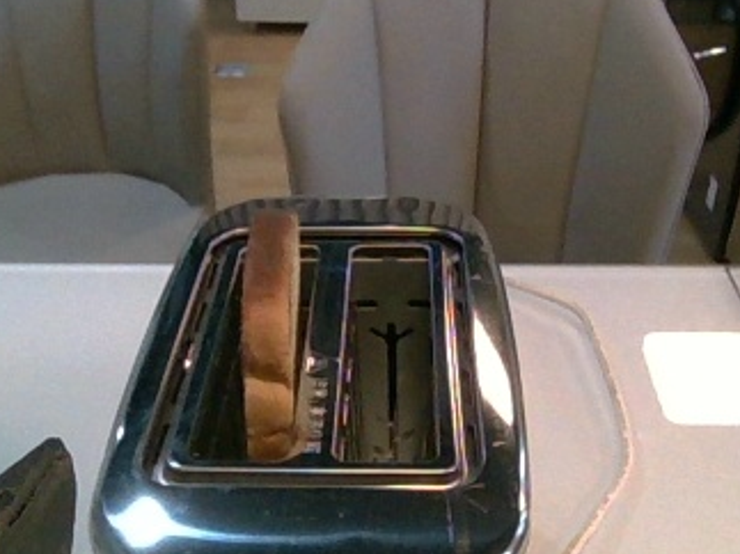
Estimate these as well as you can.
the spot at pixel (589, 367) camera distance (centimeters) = 64.9
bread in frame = true
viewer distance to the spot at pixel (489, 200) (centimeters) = 119.9
